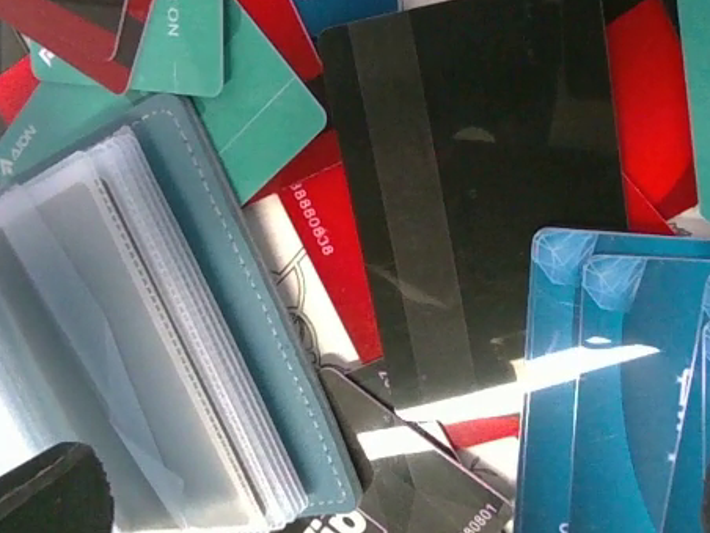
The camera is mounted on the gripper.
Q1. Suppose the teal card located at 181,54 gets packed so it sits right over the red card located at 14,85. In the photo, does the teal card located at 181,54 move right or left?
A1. Left

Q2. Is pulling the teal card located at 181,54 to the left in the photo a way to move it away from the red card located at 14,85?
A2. No

